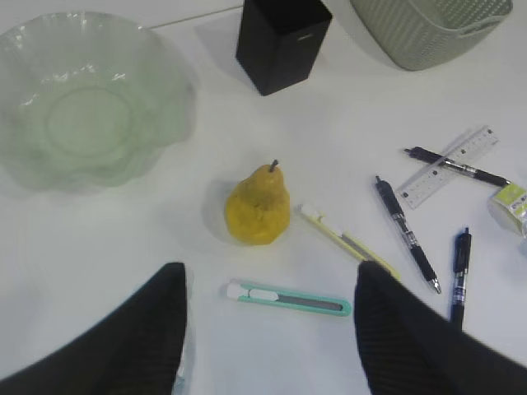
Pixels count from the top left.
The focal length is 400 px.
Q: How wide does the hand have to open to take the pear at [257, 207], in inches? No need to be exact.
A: I'd say 3 inches.
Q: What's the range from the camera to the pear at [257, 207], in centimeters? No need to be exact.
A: It's roughly 38 centimeters from the lens.
